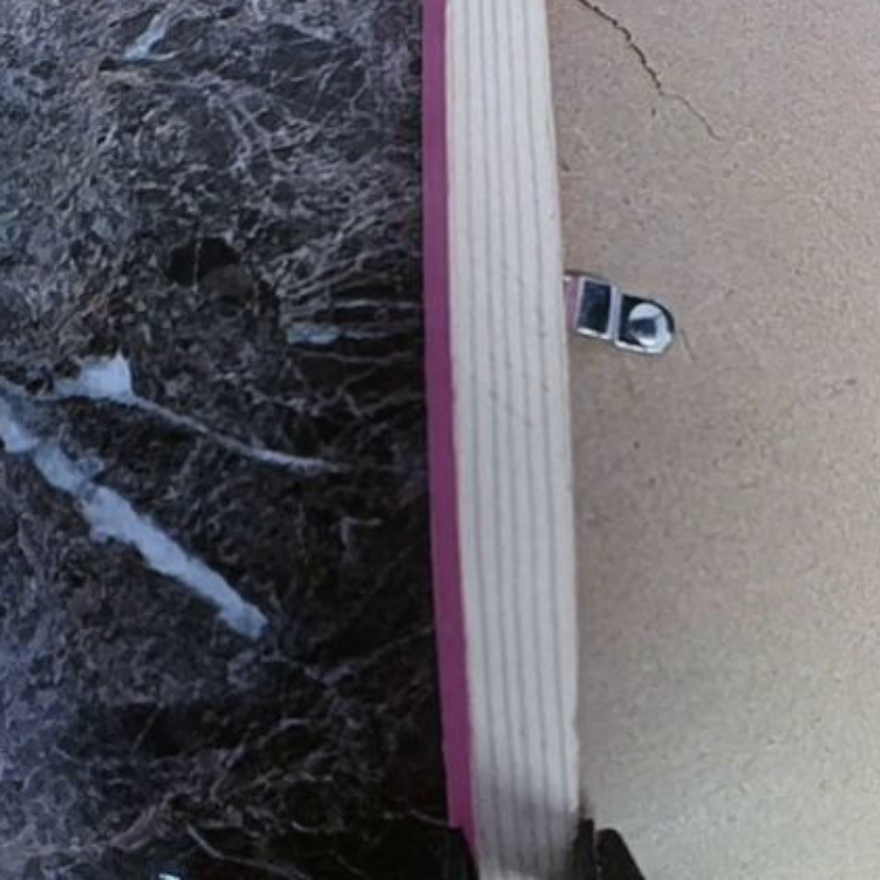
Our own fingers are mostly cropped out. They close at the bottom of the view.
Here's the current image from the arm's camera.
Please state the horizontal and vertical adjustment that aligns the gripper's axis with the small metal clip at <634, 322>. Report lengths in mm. 16 mm to the right / 67 mm up
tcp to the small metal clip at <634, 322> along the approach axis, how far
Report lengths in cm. 3.9 cm
